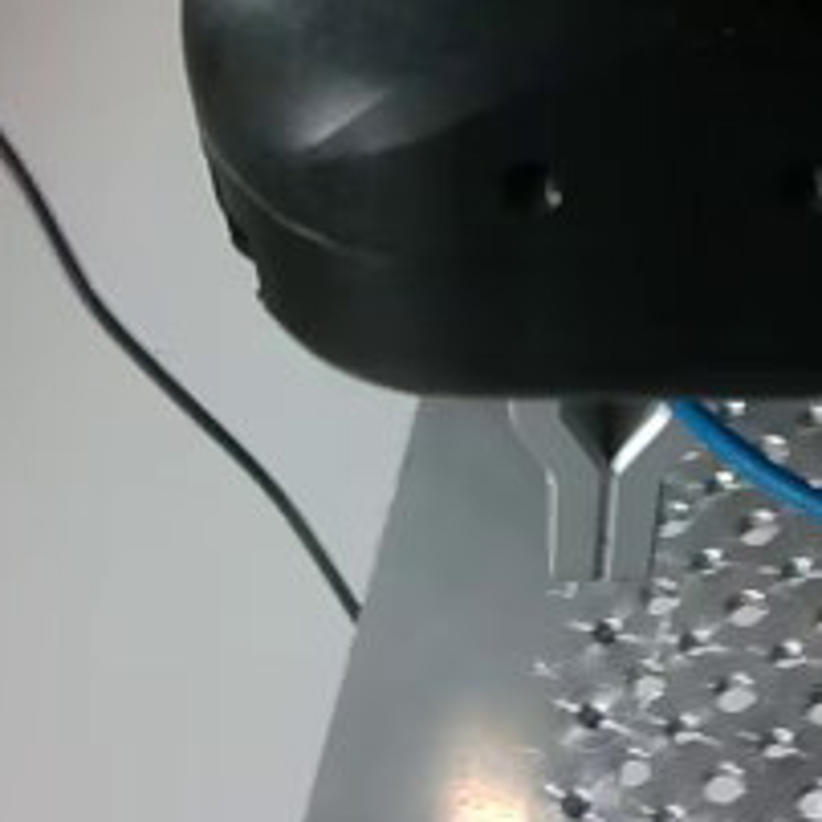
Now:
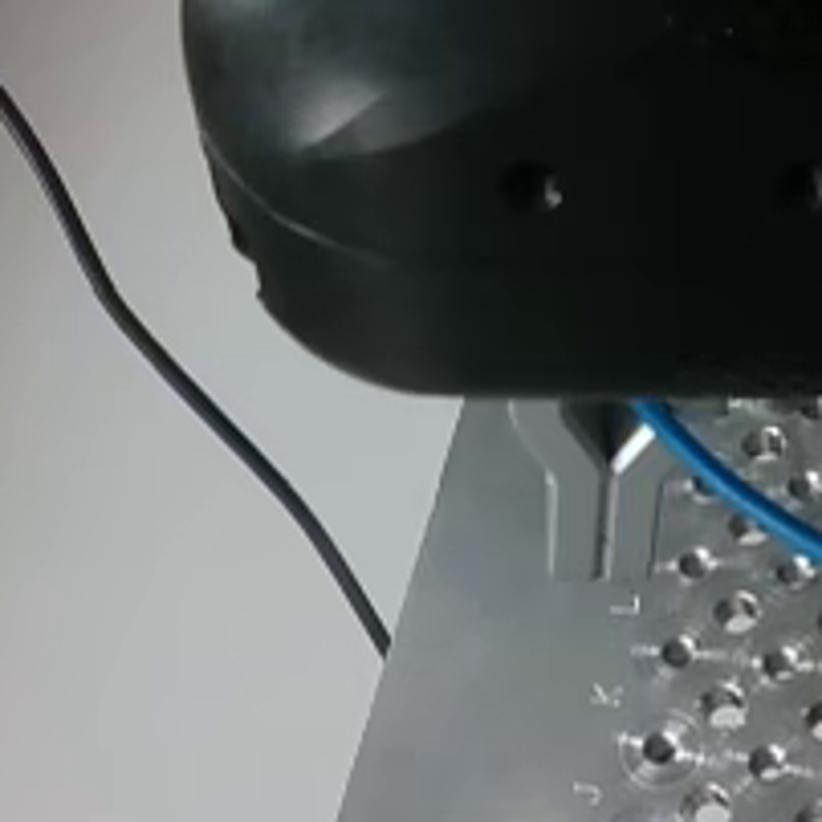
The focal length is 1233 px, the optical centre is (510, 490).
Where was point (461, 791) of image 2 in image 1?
[420, 751]
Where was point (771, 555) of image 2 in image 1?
[687, 547]
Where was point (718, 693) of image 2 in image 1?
[639, 669]
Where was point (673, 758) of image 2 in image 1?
[600, 725]
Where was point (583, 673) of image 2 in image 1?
[525, 649]
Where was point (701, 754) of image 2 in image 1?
[624, 722]
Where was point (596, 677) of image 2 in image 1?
[535, 653]
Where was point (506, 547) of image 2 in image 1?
[458, 534]
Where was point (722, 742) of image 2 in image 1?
[641, 712]
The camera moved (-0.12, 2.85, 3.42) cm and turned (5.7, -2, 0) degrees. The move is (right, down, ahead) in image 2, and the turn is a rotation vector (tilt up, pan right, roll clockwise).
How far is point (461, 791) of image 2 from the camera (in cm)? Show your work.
Match in image 1: (420, 751)
Lens distortion: small
Without the rotation = (420, 751) rotated by (-5.7, 2, 0) degrees = (461, 882)
Parallax in y = 882 - 791 = 91 px
Pixels from centre = 882 - 490 = 392 px
Depth = (focal length * move down - pixels from centre * move ahead) / parallax = (1233 * 2.85 - 392 * 3.42) / 91 = (3514.05 - 1340.64) / 91 = 2173.41 / 91 = 23.9 cm
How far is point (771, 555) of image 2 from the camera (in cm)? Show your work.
Match in image 1: (687, 547)
Lens distortion: small
Without the rotation = (687, 547) rotated by (-5.7, 2, 0) degrees = (733, 672)
Parallax in y = 672 - 555 = 117 px
Pixels from centre = 672 - 490 = 182 px
Depth = (focal length * move down - pixels from centre * move ahead) / parallax = (1233 * 2.85 - 182 * 3.42) / 117 = (3514.05 - 622.44) / 117 = 2891.61 / 117 = 24.7 cm
